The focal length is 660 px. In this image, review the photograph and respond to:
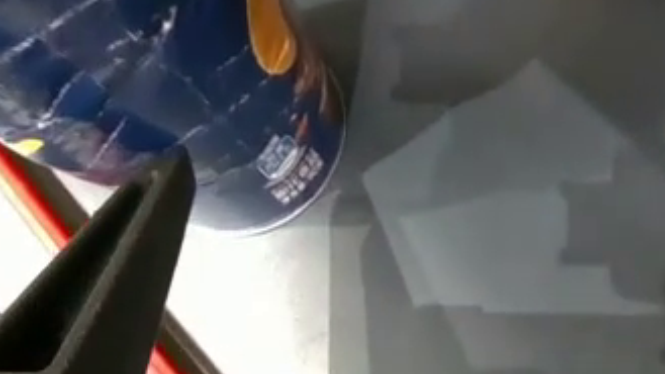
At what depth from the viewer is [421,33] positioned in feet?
0.749

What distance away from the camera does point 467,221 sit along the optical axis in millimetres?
207

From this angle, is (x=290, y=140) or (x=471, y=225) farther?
(x=471, y=225)

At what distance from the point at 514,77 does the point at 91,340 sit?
0.173 m

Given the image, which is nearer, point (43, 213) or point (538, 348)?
point (538, 348)

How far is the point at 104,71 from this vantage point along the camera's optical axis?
0.109 m

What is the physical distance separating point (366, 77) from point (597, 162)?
0.082 meters

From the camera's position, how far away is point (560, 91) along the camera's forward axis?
216 mm

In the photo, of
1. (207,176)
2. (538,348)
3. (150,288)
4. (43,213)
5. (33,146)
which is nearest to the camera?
(150,288)

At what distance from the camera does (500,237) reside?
0.204m

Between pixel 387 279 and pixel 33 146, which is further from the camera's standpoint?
pixel 387 279

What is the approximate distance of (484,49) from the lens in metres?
0.224

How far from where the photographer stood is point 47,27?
96 mm

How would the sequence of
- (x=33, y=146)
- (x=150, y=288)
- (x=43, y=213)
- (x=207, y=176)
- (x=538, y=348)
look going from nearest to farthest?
(x=150, y=288) < (x=33, y=146) < (x=207, y=176) < (x=538, y=348) < (x=43, y=213)

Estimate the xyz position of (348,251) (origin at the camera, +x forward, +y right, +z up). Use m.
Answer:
(0.209, 0.006, -0.020)

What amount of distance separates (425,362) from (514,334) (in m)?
0.028

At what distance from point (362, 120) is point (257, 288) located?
0.064 metres

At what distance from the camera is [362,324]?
0.202 m

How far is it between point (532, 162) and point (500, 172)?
0.011m

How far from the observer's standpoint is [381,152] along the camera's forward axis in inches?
8.55

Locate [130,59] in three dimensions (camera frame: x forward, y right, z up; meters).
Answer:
(0.109, -0.032, 0.020)

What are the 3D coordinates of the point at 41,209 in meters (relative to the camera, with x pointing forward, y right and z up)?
(0.222, -0.092, -0.007)

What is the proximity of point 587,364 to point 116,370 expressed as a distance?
0.146 meters
